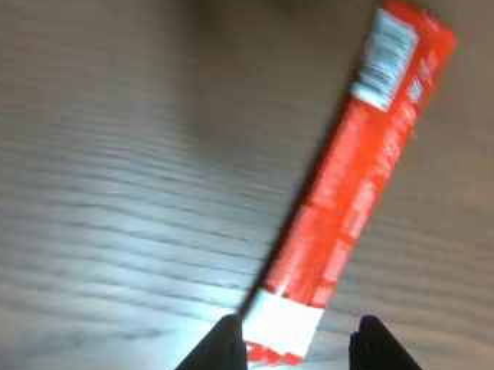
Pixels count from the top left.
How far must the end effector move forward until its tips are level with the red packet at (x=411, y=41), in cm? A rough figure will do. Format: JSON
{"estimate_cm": 11}
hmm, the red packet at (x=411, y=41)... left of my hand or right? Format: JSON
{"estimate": "right"}
